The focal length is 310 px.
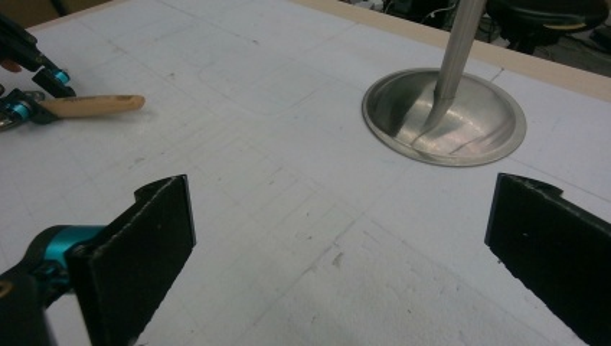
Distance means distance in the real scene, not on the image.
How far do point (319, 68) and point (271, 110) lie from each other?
91 mm

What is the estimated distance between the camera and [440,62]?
1.186ft

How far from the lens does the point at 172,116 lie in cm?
32.4

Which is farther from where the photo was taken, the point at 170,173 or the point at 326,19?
the point at 326,19

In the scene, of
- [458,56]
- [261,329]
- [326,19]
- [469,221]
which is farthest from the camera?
[326,19]

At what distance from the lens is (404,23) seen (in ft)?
1.447

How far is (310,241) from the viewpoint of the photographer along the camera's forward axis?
0.219 meters

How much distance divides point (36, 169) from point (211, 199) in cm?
17.5

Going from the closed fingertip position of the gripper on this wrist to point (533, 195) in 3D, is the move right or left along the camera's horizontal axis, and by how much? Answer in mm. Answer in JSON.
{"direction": "right", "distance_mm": 47}

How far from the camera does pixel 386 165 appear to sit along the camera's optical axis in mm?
261

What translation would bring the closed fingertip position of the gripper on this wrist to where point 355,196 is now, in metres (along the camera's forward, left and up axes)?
(0.129, -0.030, -0.012)

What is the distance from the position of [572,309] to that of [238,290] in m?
0.171

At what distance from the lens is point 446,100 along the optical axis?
288mm

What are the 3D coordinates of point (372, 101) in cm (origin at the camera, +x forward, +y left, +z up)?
(31.4, -6.7, 7.1)

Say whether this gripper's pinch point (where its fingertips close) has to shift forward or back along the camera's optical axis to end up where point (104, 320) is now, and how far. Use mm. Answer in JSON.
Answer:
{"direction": "back", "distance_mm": 57}

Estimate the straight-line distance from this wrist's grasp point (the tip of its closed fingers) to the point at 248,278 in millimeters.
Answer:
119

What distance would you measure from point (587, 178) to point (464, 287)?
14.5 centimetres

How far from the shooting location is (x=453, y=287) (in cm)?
19.2

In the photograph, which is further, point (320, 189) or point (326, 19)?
point (326, 19)

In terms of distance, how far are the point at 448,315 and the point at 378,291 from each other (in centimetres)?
4.1

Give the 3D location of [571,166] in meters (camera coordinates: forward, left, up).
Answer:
(0.249, -0.213, 0.005)

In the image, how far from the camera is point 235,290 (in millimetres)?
199

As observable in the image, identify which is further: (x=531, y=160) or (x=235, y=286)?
(x=531, y=160)

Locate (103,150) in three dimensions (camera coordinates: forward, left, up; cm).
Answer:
(29.5, 19.2, 2.1)

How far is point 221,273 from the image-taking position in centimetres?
20.6

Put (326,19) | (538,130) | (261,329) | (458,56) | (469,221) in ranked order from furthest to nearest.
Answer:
1. (326,19)
2. (538,130)
3. (458,56)
4. (469,221)
5. (261,329)

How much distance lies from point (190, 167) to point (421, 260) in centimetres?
19.8
